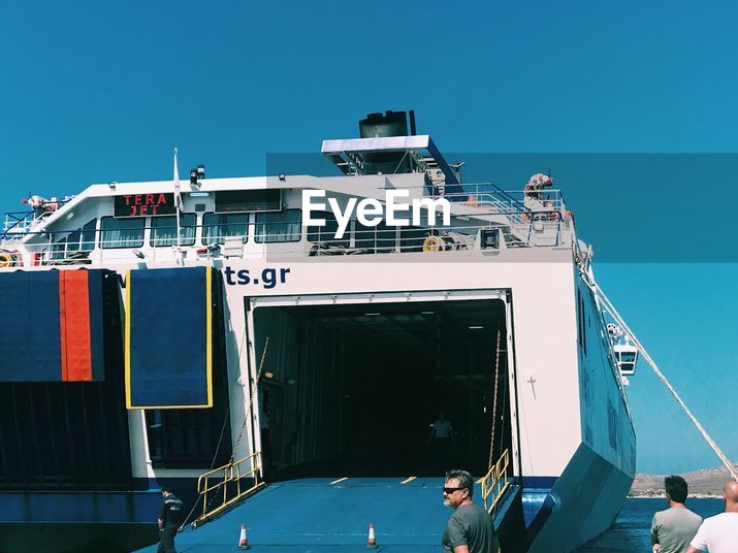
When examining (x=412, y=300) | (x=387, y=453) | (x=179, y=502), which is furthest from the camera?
(x=387, y=453)

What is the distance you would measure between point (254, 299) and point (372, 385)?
1615cm

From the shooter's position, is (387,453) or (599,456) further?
(387,453)

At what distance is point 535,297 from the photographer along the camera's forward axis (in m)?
21.7

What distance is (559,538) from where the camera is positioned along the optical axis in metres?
23.9

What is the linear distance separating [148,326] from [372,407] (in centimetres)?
1899

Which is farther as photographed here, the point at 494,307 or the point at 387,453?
the point at 387,453

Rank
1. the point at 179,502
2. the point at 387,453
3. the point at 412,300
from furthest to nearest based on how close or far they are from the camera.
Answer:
the point at 387,453, the point at 412,300, the point at 179,502

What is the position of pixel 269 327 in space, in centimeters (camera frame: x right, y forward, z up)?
(-229, 2519, -118)

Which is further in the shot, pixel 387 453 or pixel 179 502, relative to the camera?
pixel 387 453

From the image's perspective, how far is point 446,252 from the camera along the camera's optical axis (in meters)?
22.8

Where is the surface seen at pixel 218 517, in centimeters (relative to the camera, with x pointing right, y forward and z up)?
(-286, 2100, -462)

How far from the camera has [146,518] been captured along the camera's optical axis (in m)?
23.9

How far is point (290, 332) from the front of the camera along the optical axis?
27157mm

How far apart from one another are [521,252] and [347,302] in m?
4.00

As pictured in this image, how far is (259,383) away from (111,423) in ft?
10.8

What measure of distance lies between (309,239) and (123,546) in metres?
8.35

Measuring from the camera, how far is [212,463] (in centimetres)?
2348

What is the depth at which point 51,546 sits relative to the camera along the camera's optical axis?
26.1 metres

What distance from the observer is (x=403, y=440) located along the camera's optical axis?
4383 cm

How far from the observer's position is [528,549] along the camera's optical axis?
21449 mm

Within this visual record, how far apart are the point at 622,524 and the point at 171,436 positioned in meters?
61.9

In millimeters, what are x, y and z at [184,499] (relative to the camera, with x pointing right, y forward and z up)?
(-3931, 23534, -4783)
